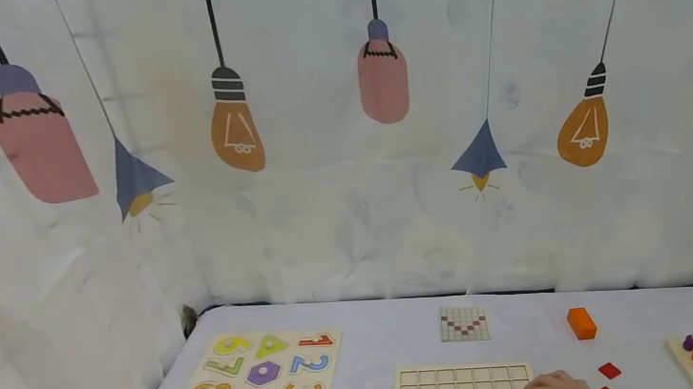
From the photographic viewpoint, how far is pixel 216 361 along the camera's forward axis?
0.763m

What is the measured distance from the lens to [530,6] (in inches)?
23.33

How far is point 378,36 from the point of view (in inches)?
26.01

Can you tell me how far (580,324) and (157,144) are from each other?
755 millimetres

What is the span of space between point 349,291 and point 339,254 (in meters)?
0.097

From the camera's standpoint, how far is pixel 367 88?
701 millimetres

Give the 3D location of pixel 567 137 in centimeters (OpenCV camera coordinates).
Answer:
(35.0, -10.6, 67.4)

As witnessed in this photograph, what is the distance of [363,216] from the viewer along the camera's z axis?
2.650 ft

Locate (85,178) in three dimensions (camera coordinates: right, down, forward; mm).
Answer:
(-278, -15, 564)

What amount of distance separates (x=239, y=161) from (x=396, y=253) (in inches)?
12.61

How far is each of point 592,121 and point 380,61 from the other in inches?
13.50

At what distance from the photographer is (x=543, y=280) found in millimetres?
821

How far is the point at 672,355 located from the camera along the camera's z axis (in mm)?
609

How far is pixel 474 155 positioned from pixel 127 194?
51.2 centimetres

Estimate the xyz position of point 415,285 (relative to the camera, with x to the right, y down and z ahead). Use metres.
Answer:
(0.133, 0.200, 0.862)

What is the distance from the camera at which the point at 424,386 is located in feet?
2.122

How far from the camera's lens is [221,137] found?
760 mm

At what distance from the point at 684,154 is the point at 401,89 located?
48.7 centimetres
